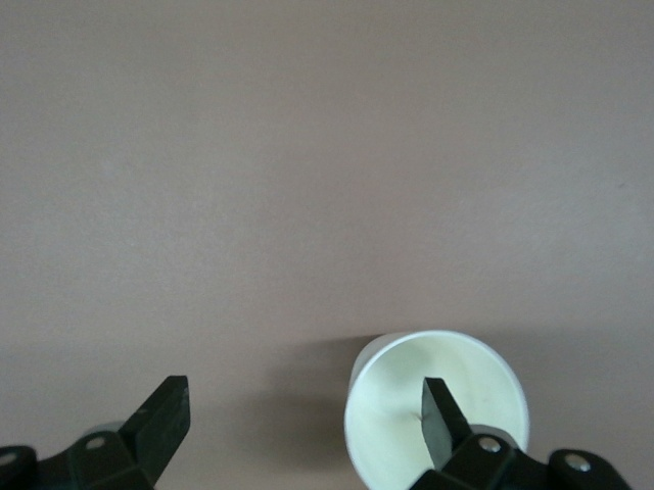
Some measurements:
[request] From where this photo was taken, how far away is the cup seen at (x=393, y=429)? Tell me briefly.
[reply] Close to 9.5 inches.
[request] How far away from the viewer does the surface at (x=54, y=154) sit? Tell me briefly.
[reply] The surface at (x=54, y=154) sits about 10.1 inches away.
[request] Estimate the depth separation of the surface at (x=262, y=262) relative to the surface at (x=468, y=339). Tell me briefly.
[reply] Roughly 3.5 inches farther from the camera.
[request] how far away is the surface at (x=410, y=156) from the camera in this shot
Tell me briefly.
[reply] 10.4 inches, roughly.
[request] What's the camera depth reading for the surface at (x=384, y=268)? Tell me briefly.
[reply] It's roughly 10.1 inches from the lens.
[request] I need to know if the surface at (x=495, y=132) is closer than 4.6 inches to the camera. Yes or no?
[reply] No.
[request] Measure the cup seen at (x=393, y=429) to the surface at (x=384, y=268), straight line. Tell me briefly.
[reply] Roughly 3.9 inches in a straight line.
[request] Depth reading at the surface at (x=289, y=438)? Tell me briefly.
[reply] It's 9.6 inches away.
